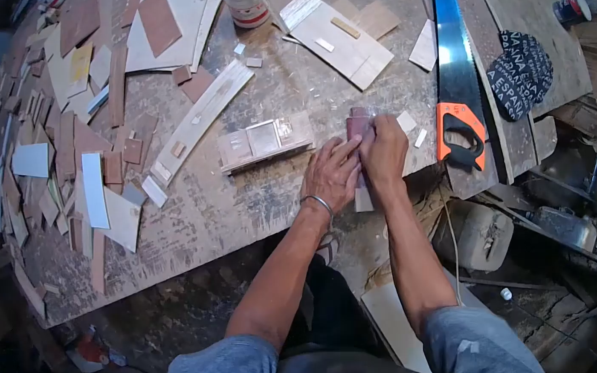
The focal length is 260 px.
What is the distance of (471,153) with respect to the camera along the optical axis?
1.537 ft

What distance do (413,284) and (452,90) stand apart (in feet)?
1.312

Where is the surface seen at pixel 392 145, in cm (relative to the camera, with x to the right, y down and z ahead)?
(14.6, -6.6, 39.0)

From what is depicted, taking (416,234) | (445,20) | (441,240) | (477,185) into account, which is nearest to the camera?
(416,234)

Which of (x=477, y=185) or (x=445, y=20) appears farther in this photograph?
(x=477, y=185)

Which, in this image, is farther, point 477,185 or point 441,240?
point 441,240

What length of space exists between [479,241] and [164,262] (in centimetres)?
112.4

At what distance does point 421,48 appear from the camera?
1.513ft

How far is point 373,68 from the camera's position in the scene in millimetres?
451

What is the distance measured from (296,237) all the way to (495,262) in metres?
1.043

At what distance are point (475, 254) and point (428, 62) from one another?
85.9 centimetres

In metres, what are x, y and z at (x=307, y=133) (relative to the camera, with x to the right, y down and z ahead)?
(0.014, -0.097, 0.476)

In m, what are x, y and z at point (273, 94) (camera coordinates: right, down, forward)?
(-0.053, -0.170, 0.472)

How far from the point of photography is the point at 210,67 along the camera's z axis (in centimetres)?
46.4

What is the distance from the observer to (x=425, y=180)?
3.833 feet

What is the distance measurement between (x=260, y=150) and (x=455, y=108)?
1.297ft

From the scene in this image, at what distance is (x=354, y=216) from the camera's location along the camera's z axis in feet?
4.097

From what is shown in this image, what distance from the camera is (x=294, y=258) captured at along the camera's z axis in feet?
1.235

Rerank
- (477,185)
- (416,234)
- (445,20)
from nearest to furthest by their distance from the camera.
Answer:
(416,234) → (445,20) → (477,185)

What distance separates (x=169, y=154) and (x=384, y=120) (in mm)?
405

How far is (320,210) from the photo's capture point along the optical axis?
450 mm

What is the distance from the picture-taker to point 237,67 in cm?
45.3
